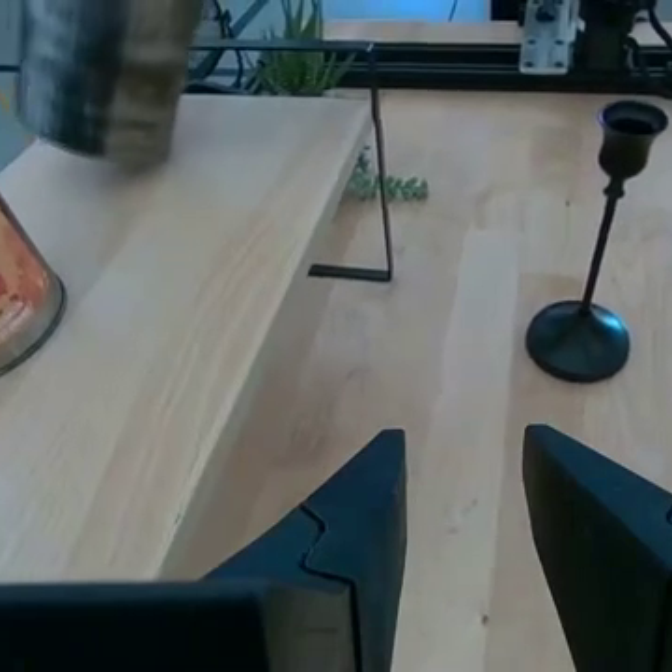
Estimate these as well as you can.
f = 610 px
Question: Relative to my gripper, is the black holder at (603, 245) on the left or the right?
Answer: Hmm, right.

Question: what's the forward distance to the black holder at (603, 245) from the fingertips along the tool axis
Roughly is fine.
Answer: It's 10in.

